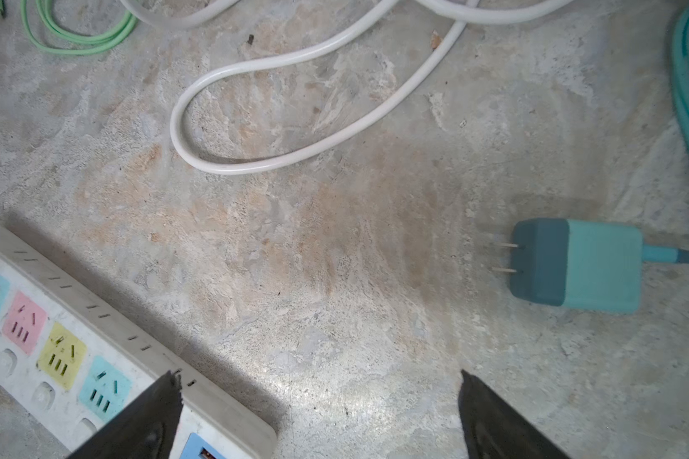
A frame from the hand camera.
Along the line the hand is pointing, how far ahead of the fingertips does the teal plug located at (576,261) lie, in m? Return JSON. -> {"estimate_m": 0.052}
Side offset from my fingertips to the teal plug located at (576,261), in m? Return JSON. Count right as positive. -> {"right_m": 0.128}
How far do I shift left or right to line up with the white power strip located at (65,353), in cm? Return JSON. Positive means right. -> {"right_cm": -17.3}
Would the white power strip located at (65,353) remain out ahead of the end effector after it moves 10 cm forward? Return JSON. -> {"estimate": false}
